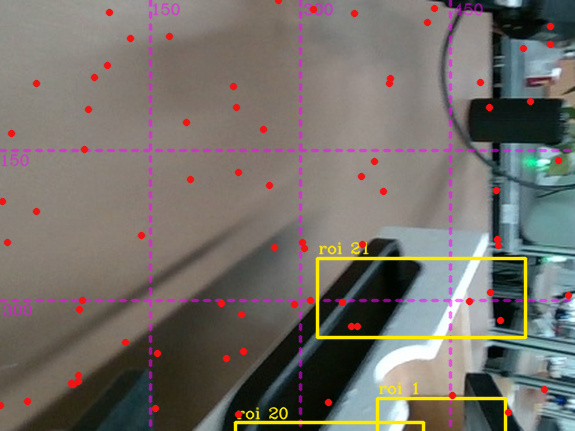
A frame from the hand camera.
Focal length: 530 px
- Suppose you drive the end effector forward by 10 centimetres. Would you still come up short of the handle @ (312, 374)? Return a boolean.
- false
